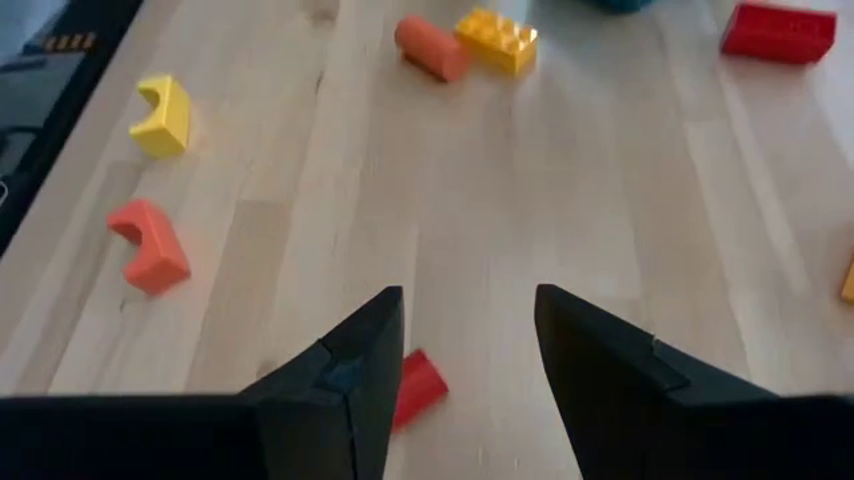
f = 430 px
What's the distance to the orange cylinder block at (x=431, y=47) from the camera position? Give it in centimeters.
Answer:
34.7cm
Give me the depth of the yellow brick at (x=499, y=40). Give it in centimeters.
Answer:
34.6cm
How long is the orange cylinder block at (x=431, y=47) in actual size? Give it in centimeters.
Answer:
6.8cm
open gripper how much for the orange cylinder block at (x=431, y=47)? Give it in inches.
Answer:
1.2in
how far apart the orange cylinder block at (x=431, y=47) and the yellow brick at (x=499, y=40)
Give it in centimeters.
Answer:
5.5cm
